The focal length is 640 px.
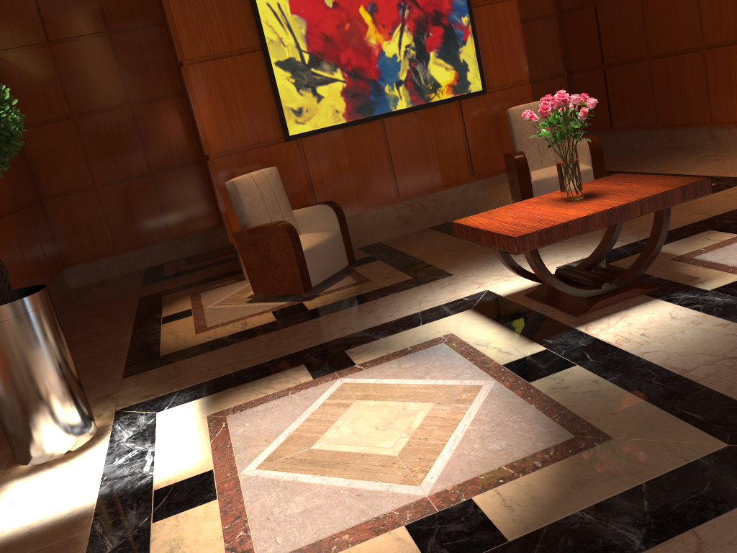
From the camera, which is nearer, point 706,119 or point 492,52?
point 492,52

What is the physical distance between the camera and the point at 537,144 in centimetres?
580

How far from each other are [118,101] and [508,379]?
605cm

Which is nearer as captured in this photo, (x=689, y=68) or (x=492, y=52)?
(x=492, y=52)

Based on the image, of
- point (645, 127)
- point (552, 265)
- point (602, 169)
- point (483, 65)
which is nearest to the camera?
point (552, 265)

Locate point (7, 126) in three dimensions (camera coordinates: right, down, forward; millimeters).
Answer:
(-1617, -558, 2857)

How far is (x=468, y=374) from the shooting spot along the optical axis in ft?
9.66

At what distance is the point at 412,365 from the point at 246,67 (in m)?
3.40

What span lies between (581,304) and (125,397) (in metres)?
2.59

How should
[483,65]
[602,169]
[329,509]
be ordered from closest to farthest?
1. [329,509]
2. [602,169]
3. [483,65]

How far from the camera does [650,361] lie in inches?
105

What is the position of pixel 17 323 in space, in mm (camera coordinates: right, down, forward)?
(-1610, 333, 2927)

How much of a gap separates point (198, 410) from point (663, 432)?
2.16m

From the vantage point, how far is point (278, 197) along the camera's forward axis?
5211 millimetres

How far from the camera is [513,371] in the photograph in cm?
287

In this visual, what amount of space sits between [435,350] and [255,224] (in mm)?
2207

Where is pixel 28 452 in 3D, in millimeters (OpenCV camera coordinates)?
(-1616, 958, 3031)

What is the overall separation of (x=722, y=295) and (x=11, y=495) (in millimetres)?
3444

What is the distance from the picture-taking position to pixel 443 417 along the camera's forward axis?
2.61m

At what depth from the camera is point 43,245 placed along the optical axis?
6.62 m

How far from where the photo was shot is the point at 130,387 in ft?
12.4

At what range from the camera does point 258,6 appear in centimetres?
538

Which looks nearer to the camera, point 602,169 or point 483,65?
point 602,169
